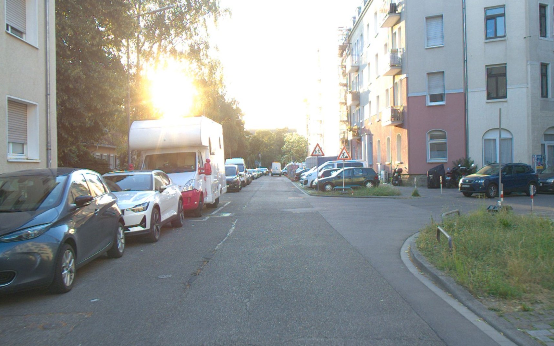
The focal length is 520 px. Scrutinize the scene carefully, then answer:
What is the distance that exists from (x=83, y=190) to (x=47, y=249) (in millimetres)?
1935

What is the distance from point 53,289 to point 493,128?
3035 centimetres

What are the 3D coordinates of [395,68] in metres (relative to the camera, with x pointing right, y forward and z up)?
(8.03, 35.34, 6.76)

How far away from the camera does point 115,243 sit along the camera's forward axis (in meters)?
9.00

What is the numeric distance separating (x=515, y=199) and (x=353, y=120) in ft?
119

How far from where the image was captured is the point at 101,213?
8218 millimetres

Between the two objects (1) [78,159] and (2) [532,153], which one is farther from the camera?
(1) [78,159]

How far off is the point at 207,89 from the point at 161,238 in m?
20.5

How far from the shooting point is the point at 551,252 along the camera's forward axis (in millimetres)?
7270

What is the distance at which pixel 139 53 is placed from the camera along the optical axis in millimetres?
30571

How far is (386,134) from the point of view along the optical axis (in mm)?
41568

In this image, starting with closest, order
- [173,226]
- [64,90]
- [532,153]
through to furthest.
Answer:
1. [173,226]
2. [64,90]
3. [532,153]

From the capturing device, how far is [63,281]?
6.54m

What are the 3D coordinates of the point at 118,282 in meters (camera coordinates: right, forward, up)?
(-2.24, 7.48, -1.47)

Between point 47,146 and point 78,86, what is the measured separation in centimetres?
685

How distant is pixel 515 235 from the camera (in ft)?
33.9

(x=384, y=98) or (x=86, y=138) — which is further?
(x=384, y=98)

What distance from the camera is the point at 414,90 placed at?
112 feet

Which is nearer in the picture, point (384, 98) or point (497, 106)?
point (497, 106)

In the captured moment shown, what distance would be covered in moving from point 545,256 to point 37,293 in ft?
22.7

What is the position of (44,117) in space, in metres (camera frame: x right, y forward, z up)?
(-6.80, 15.47, 1.54)

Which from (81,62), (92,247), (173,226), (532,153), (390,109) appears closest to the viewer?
(92,247)

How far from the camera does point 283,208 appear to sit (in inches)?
784
